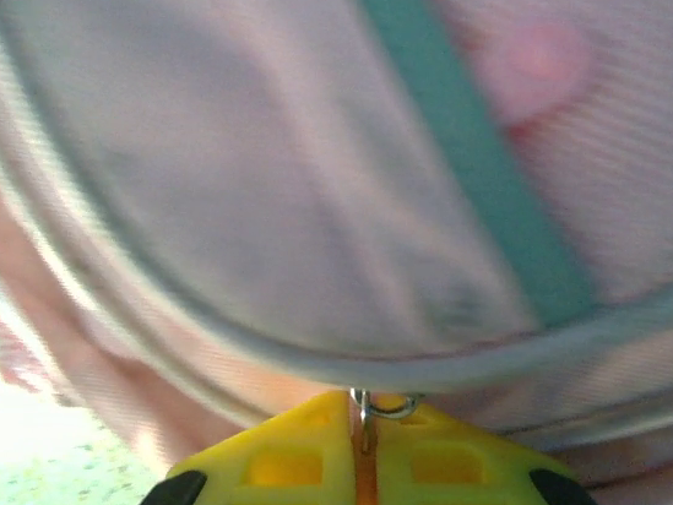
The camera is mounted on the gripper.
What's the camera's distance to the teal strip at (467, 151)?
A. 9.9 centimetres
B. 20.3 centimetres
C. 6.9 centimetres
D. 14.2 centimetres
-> C.
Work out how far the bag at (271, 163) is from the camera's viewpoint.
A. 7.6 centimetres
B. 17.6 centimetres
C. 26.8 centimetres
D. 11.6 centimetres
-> A.
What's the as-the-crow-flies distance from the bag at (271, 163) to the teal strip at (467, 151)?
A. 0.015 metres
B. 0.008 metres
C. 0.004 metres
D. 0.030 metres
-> D.
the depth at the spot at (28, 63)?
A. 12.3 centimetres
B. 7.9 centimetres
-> B.
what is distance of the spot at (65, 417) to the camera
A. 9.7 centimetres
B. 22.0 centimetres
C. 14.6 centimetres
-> B.
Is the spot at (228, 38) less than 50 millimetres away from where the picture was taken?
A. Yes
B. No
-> B.
